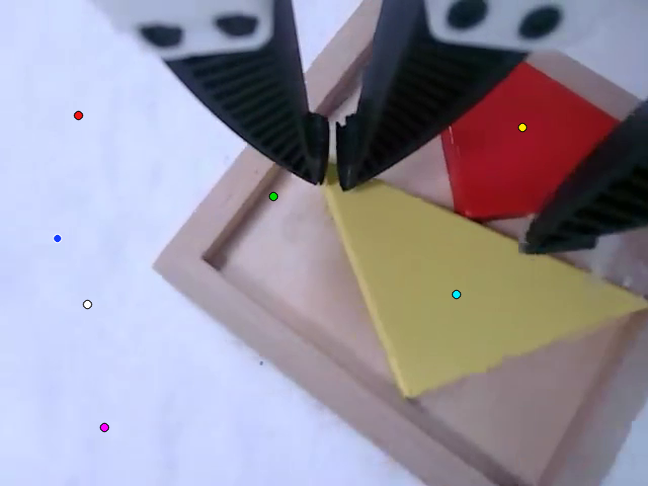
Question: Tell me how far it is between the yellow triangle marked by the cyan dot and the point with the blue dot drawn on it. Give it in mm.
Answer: 119 mm.

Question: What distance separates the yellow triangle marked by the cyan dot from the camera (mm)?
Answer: 125 mm.

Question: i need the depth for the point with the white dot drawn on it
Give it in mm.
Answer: 134 mm.

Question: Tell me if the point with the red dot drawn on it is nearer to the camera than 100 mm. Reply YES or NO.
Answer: NO.

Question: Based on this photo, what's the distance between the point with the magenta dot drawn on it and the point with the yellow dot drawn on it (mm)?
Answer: 148 mm.

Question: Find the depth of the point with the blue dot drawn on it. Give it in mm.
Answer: 139 mm.

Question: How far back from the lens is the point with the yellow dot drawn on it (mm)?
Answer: 138 mm.

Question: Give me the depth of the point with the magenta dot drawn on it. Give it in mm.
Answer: 125 mm.

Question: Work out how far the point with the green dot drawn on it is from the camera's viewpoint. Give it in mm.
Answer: 139 mm.

